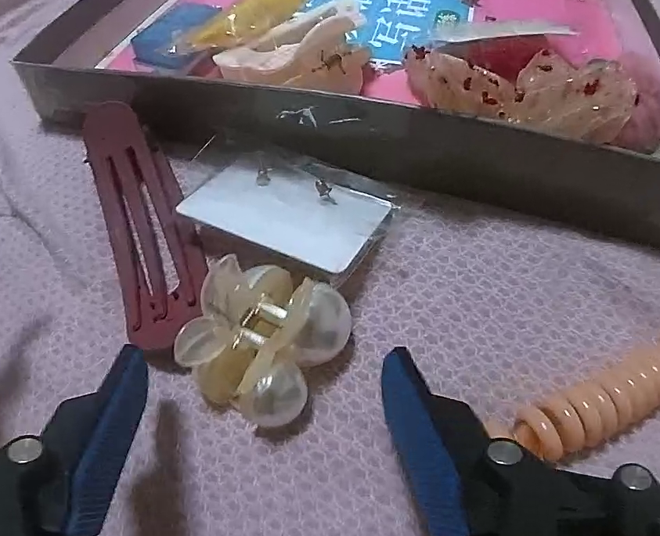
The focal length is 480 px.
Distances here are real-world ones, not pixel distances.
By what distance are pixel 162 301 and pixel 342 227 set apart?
2.41 inches

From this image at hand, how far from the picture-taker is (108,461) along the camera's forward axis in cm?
8.2

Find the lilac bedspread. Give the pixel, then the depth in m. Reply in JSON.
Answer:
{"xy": [504, 271], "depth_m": 0.147}

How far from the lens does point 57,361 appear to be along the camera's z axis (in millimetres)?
139

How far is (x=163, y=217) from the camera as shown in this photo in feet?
0.537

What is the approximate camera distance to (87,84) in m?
0.173

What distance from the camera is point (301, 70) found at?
174mm

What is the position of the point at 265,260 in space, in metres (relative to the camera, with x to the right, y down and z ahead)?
(-0.020, -0.002, 0.151)

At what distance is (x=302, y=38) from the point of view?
185mm

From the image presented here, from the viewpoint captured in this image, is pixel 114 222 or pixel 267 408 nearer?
pixel 267 408

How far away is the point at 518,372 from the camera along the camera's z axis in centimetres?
13.1

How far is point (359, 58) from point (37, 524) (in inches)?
7.73

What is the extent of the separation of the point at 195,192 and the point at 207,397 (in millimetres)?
72

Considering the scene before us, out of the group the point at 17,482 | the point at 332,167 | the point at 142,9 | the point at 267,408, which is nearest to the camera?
the point at 17,482

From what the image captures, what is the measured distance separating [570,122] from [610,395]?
7.9 cm

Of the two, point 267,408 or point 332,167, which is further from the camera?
point 332,167

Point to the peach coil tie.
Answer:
(606, 397)

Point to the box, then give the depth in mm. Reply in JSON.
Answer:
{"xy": [426, 146], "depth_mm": 149}

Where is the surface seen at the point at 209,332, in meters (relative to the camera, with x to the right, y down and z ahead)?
(-0.032, 0.017, 0.124)

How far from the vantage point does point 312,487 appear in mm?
118
